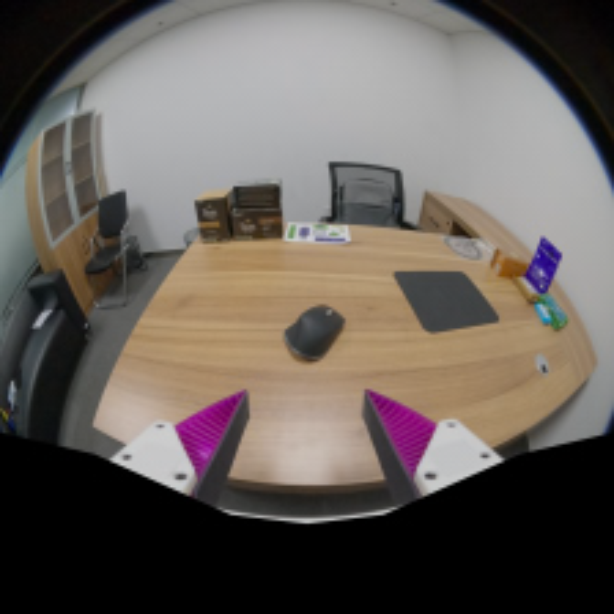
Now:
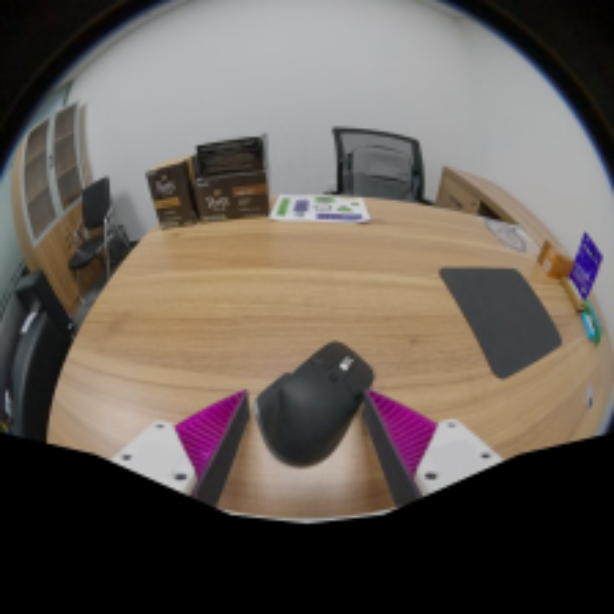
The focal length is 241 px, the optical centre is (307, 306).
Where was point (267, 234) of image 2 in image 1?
[281, 250]
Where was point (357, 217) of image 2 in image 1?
[342, 240]
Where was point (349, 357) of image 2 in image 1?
[331, 310]
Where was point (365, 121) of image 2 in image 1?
[358, 152]
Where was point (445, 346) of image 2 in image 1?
[390, 313]
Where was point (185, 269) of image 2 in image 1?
[229, 270]
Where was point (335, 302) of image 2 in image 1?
[325, 289]
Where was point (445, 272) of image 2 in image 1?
[398, 274]
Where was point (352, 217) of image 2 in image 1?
[338, 240]
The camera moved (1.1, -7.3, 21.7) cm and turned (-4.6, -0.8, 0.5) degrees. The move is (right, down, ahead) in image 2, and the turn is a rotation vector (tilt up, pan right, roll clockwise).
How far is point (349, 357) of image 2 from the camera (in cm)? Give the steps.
In image 1: (331, 310)
Lens distortion: small
Without the rotation = (331, 310) rotated by (4.6, 0.8, -0.5) degrees = (334, 290)
Shift in y = 290 − 357 = -67 px
Pixels from centre = 290 − 306 = -16 px
Depth = (focal length × move down − pixels from centre × move ahead) ÷ shift = (241 × (-7.3) − (-16) × 21.7) ÷ (-67) = (-1759.3 − (-347.2)) ÷ (-67) = -1412.1 ÷ (-67) = 21.1 cm
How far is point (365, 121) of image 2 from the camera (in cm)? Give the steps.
In image 1: (358, 152)
Lens distortion: too large to triangulate
Depth ≈ 118.2 cm
